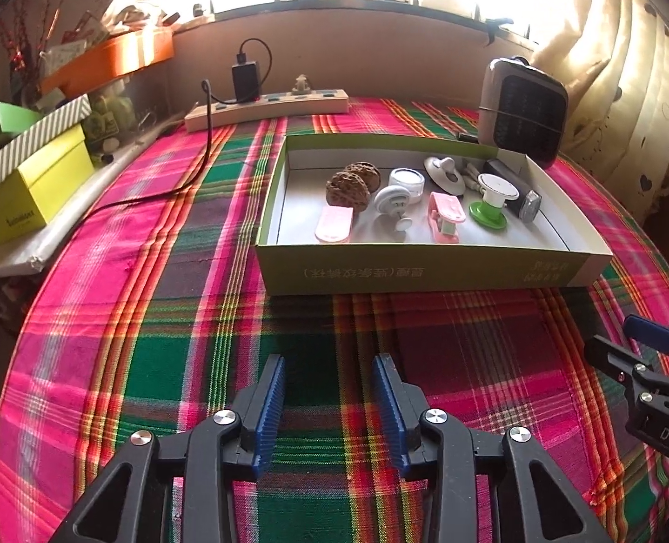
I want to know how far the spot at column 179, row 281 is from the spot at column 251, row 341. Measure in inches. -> 2.6 inches
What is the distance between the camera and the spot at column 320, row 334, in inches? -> 5.4 inches
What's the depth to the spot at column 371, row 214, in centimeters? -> 19.8 centimeters
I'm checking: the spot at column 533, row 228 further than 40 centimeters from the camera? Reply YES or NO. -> NO
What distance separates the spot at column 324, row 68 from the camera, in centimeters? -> 47.3 centimeters
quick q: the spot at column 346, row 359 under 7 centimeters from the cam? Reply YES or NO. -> NO
